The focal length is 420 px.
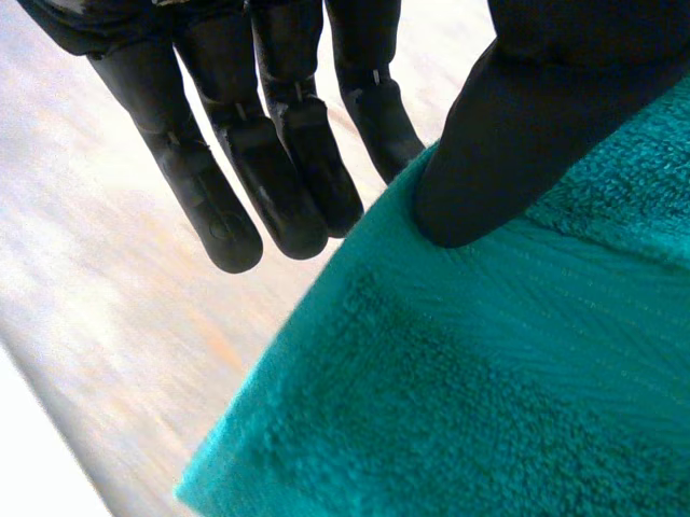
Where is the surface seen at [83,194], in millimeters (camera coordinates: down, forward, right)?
(-101, 623, -389)

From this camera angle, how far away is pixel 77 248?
59.9cm

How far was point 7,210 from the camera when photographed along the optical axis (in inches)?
24.80

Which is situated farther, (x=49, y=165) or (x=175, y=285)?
(x=49, y=165)

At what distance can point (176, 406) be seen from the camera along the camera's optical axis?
52.2 centimetres

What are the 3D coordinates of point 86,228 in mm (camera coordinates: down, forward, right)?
(-48, 605, -373)

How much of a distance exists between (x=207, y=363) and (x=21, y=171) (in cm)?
43.8

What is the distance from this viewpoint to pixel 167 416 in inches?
20.47

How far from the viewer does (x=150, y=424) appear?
520mm

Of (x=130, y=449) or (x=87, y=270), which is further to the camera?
(x=87, y=270)

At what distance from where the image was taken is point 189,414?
51.8 cm

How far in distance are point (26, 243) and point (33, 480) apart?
321 mm

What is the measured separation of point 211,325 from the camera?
1.785 feet

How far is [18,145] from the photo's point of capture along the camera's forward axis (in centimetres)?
66.0

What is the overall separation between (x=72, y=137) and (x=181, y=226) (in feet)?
0.829

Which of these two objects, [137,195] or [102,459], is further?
[137,195]

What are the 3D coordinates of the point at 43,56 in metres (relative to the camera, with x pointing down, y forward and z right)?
(-0.346, 0.704, -0.507)

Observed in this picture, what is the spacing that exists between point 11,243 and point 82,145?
0.177 metres

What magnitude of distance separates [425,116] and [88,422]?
0.600 m

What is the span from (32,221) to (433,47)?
64.5 centimetres

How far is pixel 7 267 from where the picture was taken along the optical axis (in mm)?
604
